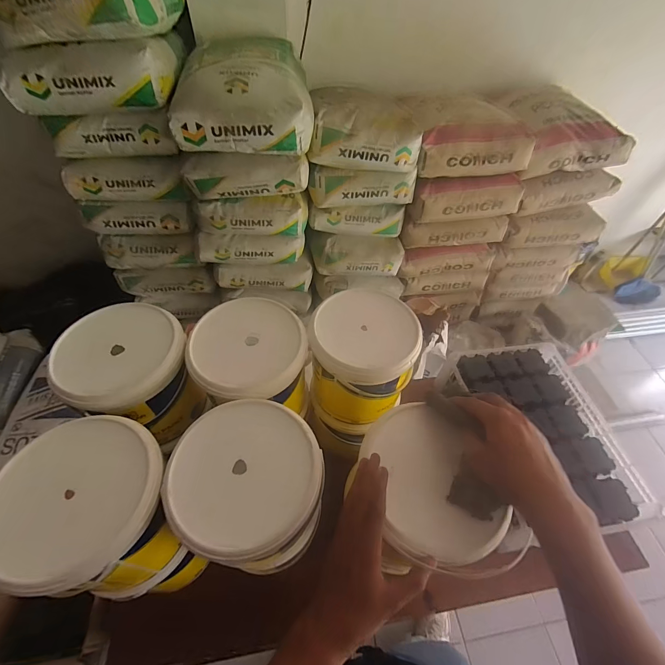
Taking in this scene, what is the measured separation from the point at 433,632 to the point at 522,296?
1386mm

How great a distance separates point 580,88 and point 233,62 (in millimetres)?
1584

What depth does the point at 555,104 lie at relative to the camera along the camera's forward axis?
46.82 inches

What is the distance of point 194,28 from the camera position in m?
1.073

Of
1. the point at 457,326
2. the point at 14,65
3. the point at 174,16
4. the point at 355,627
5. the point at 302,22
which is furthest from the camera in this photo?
the point at 457,326

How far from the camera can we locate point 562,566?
282 millimetres

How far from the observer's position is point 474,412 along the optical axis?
38.0 cm

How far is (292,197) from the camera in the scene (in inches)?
41.36

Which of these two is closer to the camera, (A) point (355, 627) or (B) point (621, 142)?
(A) point (355, 627)

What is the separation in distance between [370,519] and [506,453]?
15.6 cm

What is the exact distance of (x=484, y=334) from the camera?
1392 mm

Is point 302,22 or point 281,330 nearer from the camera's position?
point 281,330

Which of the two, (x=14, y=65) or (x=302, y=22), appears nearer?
(x=14, y=65)

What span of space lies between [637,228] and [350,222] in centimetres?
197.9

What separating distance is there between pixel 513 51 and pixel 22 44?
5.831 ft

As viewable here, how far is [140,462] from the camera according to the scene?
1.303ft

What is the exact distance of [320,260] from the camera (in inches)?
48.50

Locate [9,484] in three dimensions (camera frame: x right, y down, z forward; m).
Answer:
(-0.355, 0.167, 0.366)

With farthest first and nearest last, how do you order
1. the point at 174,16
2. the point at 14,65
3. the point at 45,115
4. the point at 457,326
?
the point at 457,326 → the point at 174,16 → the point at 45,115 → the point at 14,65

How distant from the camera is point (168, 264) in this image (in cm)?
118.2

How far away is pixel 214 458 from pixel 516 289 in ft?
5.144

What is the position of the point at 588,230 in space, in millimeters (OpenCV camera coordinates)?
(1003, -400, 1306)

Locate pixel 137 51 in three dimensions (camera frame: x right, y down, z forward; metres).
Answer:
(-0.454, -0.652, 0.774)
